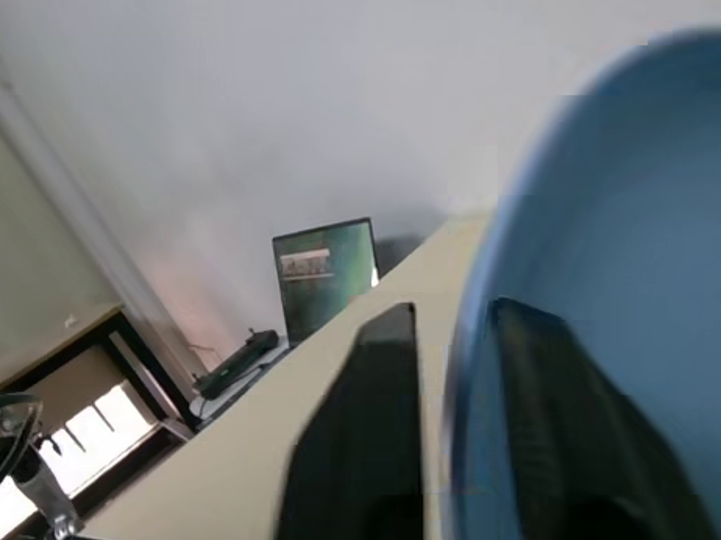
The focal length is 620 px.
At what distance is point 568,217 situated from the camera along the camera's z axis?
126 mm

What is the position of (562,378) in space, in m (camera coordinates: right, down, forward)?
(0.025, 0.013, 0.074)

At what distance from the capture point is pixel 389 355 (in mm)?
80

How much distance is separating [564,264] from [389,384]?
0.065m

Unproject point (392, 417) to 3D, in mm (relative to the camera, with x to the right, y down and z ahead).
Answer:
(4, 17, 70)

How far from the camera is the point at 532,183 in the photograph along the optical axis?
11.8 cm

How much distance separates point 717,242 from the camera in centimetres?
14.7

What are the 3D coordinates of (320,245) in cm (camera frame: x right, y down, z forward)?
(-6.8, -4.2, 107.7)

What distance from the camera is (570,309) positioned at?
0.125 metres

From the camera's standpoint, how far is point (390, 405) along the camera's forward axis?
72 millimetres

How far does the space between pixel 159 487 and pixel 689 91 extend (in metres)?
0.634

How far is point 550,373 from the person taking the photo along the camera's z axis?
7.5 cm

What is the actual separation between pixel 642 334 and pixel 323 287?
0.952 m

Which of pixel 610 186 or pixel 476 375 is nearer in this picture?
pixel 476 375

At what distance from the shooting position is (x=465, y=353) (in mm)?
90

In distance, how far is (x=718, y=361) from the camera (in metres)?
0.149

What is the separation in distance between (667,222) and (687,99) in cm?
2.9

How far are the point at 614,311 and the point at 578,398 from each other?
0.070 m

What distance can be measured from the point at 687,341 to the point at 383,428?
0.353ft
